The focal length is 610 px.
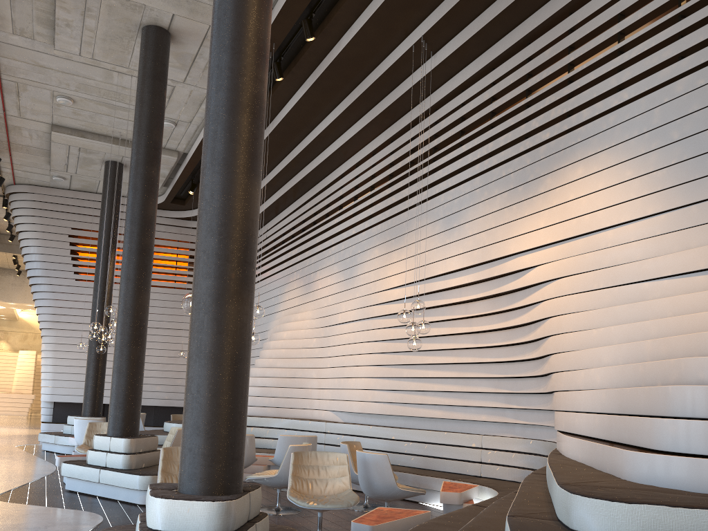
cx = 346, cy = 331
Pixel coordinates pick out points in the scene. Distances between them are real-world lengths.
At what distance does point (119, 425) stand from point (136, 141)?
359 cm

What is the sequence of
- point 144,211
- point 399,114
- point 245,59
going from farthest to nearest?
point 399,114 > point 144,211 > point 245,59

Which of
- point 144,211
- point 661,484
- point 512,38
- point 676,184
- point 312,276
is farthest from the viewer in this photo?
point 312,276

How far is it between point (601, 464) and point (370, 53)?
20.5 ft

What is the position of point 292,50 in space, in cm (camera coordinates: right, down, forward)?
(-77, -392, 852)

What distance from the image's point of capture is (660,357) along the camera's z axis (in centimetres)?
420

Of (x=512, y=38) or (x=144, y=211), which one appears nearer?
(x=512, y=38)

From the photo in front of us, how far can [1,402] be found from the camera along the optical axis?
2545 centimetres

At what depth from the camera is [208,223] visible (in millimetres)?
3602

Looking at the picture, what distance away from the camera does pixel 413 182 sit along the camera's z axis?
851 cm

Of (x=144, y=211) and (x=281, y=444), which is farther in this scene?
(x=281, y=444)

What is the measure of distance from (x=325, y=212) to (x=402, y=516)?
7445 mm

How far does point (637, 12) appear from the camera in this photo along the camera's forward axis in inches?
210

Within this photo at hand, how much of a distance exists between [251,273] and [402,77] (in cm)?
558

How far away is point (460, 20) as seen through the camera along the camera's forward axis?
6890mm

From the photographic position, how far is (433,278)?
7.83m

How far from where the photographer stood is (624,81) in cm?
532

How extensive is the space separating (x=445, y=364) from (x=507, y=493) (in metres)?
2.07

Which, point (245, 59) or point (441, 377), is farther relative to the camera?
point (441, 377)

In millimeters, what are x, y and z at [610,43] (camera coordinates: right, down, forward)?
(2462, -2689, 5700)

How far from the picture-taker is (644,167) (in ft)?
16.6

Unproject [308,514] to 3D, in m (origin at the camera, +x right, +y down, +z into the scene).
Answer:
(-0.43, 2.03, 6.77)

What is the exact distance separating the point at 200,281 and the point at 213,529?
1398mm
